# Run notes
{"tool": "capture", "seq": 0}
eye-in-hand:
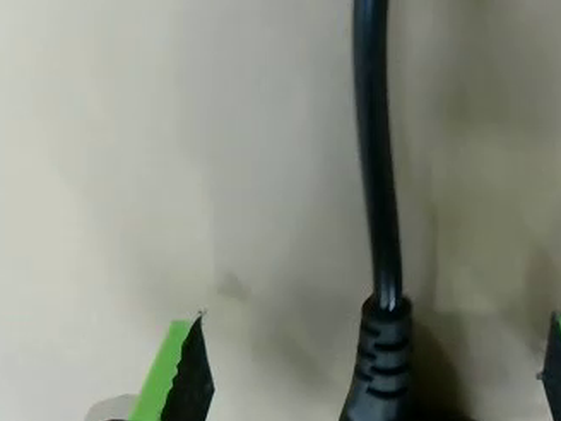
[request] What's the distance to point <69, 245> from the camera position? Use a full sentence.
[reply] Along the camera's viewing axis, point <69, 245> is 7.0 inches out.
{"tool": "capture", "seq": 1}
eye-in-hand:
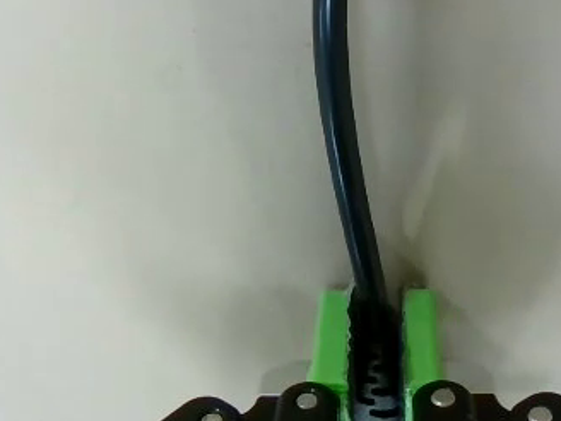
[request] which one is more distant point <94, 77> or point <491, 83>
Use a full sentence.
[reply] In terms of distance to the camera, between point <94, 77> and point <491, 83> the larger belongs to point <94, 77>.
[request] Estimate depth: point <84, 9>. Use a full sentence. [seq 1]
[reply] The distance from the camera to point <84, 9> is 5.7 inches.
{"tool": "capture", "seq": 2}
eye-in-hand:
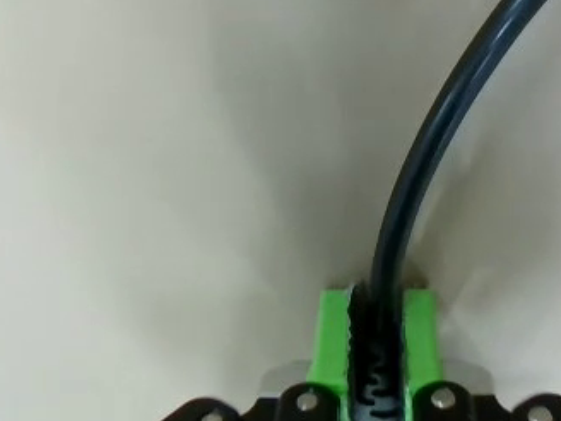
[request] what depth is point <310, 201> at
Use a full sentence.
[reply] In camera coordinates, point <310, 201> has a depth of 5.8 inches.
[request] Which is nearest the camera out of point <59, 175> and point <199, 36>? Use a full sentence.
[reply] Out of point <59, 175> and point <199, 36>, closest to the camera is point <199, 36>.
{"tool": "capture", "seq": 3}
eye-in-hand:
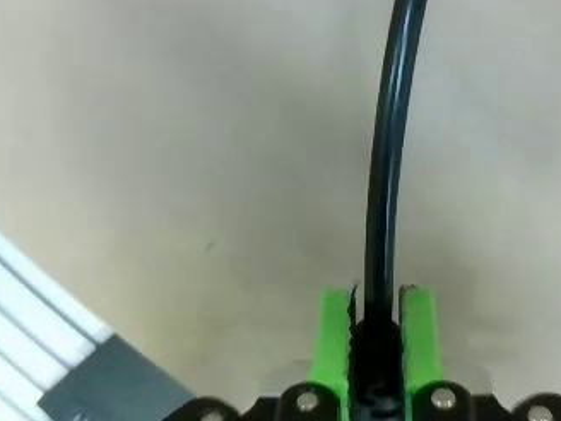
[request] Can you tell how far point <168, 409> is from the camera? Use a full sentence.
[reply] The camera depth at point <168, 409> is 14.0 inches.
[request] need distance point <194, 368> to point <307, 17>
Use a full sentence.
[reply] The 3D distance between point <194, 368> and point <307, 17> comes to 4.5 inches.
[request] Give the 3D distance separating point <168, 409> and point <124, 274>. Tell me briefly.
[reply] Straight-line distance, point <168, 409> to point <124, 274>: 7.6 inches.
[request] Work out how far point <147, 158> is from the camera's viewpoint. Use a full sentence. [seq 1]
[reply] The distance between the lens and point <147, 158> is 6.1 inches.
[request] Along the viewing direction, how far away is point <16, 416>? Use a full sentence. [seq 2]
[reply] The distance from the camera to point <16, 416> comes out to 8.0 inches.
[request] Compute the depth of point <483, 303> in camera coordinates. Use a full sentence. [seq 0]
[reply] In camera coordinates, point <483, 303> has a depth of 5.8 inches.
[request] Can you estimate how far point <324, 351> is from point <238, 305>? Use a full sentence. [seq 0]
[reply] A string stretched from point <238, 305> to point <324, 351> would measure 1.0 inches.
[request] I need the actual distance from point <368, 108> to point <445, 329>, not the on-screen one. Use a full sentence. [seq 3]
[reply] Point <368, 108> and point <445, 329> sit about 2.9 inches from each other.
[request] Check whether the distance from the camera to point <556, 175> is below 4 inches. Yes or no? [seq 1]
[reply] no
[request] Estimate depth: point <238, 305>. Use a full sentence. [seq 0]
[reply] From the lens, point <238, 305> is about 6.6 inches away.
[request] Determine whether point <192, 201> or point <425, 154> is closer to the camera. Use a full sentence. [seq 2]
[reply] In the depth comparison of point <192, 201> and point <425, 154>, the closer one is point <425, 154>.
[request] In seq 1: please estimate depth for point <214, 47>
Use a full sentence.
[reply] Measured from the camera, point <214, 47> is 5.5 inches away.
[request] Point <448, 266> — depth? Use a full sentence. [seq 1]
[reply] The picture puts point <448, 266> at a depth of 5.9 inches.
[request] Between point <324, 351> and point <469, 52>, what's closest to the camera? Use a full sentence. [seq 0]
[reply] Between point <324, 351> and point <469, 52>, the one that comes first in depth is point <469, 52>.
